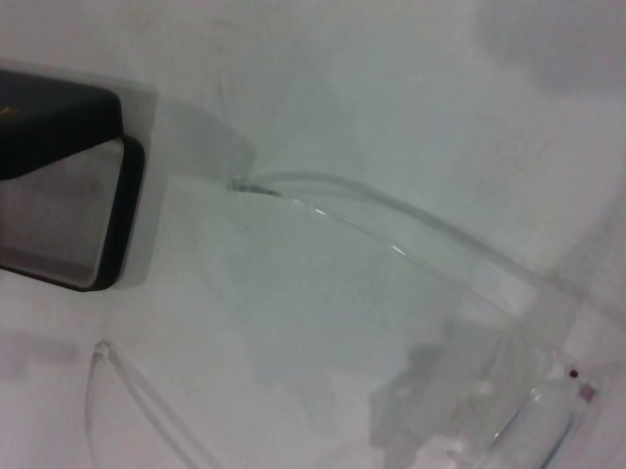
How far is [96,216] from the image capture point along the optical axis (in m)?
0.25

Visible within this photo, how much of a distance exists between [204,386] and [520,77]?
0.17 metres

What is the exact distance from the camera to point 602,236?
20.6 centimetres

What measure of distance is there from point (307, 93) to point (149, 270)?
0.10m

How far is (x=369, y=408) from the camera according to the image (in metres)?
0.23

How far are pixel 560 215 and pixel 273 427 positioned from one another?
0.14 metres

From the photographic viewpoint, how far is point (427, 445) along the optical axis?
0.717 feet

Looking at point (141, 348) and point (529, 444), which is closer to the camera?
point (529, 444)

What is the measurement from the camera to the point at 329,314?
0.759 feet

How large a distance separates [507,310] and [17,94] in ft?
0.65

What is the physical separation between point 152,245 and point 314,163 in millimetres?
80

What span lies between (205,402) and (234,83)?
133mm

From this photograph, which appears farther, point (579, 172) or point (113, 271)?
point (113, 271)

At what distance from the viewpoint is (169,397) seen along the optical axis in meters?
0.25

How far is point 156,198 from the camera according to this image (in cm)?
25.5

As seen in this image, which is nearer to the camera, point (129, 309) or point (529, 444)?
point (529, 444)

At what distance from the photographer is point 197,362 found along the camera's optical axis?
0.810ft

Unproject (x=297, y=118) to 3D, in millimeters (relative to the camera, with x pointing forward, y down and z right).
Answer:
(239, -48, -9)

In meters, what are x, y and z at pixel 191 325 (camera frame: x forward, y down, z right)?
(0.248, 0.038, -0.054)

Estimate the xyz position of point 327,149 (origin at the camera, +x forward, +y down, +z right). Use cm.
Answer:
(23.5, -3.4, 0.3)

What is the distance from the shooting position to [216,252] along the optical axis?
0.809 feet
